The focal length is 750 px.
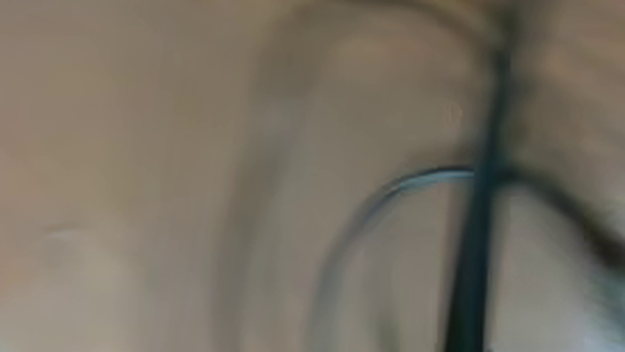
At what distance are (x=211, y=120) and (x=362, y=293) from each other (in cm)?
12.3

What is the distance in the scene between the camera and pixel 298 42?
12.48 inches

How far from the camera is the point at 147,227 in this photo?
0.466 metres

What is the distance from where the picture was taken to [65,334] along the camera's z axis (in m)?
0.619

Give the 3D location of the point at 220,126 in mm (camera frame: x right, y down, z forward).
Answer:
(-43, -24, 378)

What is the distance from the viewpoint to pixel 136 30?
1.385 feet

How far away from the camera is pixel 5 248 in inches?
26.96

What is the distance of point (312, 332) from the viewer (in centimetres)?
35.7

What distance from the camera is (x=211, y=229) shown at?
40.9cm

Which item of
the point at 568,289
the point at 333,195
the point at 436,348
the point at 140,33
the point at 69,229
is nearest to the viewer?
the point at 568,289

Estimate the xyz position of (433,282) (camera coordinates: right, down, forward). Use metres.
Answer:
(0.047, 0.041, 0.285)

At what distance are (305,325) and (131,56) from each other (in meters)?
0.184

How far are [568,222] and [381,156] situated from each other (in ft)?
0.283

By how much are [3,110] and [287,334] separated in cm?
35.1

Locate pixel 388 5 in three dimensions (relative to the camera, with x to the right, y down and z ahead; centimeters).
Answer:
(2.8, -6.3, 27.2)

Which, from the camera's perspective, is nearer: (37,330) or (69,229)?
(69,229)

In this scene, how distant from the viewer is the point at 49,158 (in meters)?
0.560

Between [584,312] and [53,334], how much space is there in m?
0.511

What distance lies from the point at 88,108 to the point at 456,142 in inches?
11.89

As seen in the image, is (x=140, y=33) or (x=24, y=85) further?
(x=24, y=85)

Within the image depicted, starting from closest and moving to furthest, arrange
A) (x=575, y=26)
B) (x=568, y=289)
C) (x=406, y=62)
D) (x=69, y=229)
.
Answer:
1. (x=575, y=26)
2. (x=568, y=289)
3. (x=406, y=62)
4. (x=69, y=229)

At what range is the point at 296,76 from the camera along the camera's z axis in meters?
0.323
